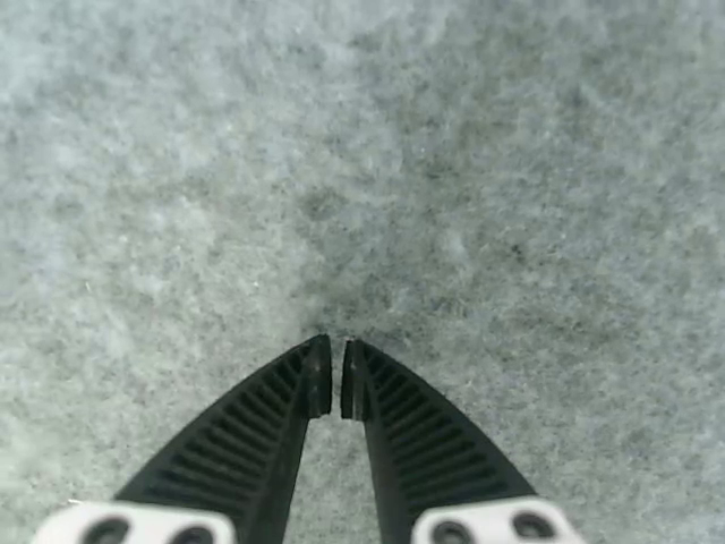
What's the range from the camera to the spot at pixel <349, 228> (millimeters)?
Roughly 119 mm from the viewpoint.
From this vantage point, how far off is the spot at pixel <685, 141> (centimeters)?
It's 11.3 cm away.
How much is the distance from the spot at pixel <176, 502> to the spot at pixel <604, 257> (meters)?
0.102 m
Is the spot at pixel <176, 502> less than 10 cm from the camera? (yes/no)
yes
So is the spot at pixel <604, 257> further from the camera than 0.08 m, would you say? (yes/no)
yes
